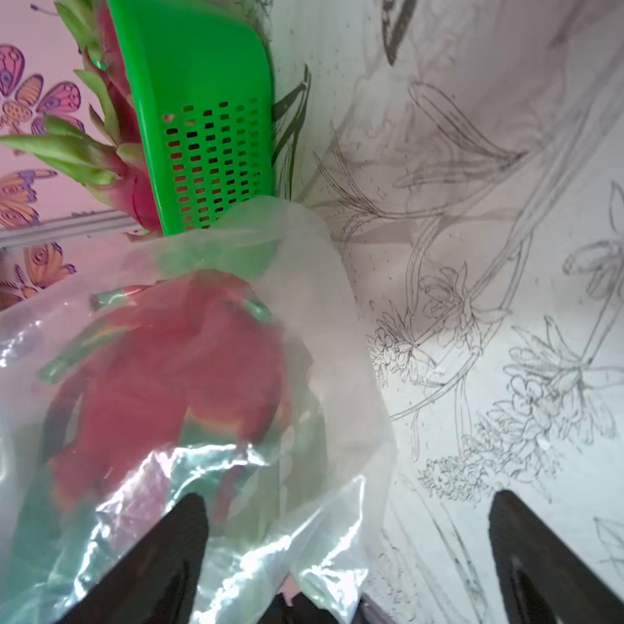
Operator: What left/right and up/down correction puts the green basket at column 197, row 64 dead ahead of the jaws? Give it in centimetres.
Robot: 9.2 centimetres left; 11.7 centimetres up
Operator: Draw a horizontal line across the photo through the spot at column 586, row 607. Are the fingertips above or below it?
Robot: above
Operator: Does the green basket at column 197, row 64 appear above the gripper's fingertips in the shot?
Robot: yes
